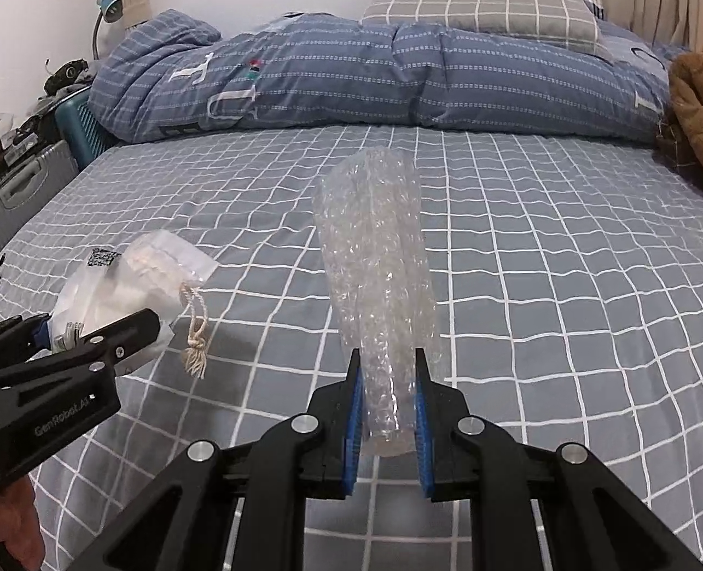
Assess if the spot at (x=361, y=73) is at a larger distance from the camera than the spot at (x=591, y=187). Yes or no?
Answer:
yes
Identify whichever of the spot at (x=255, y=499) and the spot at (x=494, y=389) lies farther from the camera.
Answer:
spot at (x=494, y=389)
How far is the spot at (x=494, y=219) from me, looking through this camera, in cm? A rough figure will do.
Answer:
37
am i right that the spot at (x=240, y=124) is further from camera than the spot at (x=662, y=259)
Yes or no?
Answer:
yes
